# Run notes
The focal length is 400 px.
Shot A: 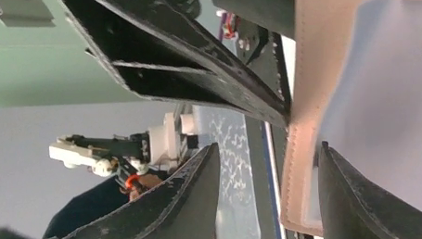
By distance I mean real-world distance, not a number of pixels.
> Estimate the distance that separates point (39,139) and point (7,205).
32.4 cm
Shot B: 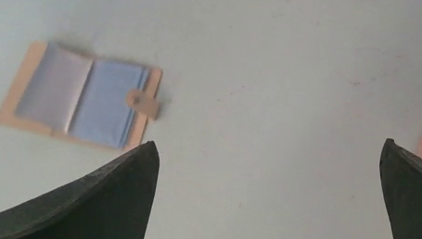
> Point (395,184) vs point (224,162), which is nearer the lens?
point (395,184)
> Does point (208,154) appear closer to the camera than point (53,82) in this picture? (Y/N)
Y
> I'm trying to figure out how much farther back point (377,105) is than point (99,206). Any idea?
30.9 cm
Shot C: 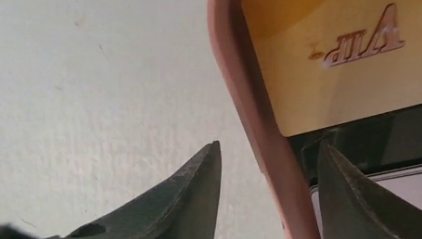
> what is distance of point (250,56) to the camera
14.9 cm
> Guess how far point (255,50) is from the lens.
14.4 cm
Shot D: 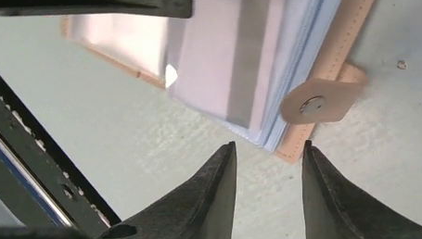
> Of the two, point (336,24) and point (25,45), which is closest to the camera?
point (336,24)
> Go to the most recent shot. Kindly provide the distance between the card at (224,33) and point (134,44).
5.8 cm
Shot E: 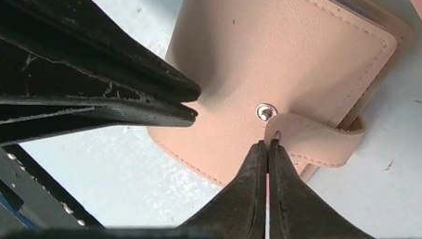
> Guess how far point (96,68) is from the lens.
12.0 cm
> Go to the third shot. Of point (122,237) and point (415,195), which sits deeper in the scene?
point (415,195)
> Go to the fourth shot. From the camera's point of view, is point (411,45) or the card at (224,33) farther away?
the card at (224,33)
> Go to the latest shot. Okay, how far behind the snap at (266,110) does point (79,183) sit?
13.3 cm
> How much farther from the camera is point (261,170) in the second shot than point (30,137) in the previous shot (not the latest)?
8.3 cm
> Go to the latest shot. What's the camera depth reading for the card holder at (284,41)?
13.2 cm
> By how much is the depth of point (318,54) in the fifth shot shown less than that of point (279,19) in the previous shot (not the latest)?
3.5 cm
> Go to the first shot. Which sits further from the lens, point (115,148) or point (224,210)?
point (115,148)
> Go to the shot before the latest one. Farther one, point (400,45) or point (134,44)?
point (134,44)
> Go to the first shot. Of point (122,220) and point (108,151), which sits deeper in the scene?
point (108,151)
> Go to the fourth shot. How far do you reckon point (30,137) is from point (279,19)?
24.9 cm
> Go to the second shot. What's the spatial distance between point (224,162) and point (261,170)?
4.1 cm
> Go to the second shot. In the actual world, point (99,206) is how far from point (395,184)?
9.0 cm
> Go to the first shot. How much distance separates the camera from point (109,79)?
194.0 cm
